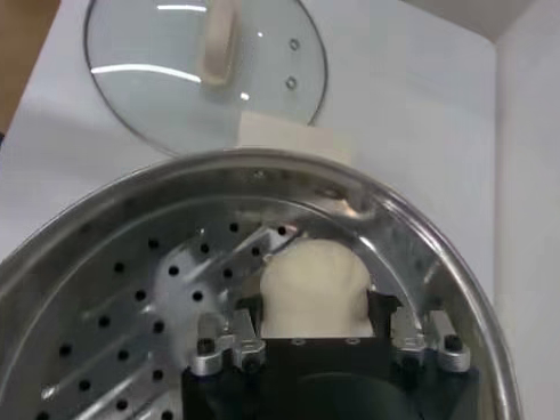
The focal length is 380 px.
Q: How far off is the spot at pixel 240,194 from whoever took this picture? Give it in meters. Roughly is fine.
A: 0.26 meters
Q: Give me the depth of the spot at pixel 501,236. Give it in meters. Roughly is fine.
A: 0.51 meters
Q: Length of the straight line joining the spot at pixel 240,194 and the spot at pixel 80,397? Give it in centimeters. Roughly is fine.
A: 15 centimeters
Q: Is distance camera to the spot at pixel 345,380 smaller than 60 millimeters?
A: No
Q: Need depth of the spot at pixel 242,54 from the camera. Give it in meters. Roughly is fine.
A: 0.48 meters
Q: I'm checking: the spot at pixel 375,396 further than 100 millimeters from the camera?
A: Yes
